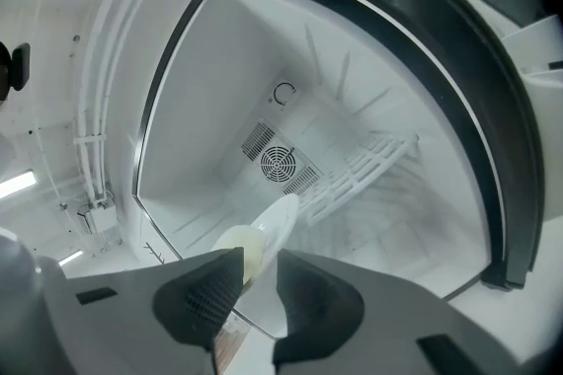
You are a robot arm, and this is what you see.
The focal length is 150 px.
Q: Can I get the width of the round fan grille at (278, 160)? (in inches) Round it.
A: 3 inches.
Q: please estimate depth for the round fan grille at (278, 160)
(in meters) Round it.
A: 0.32 meters.
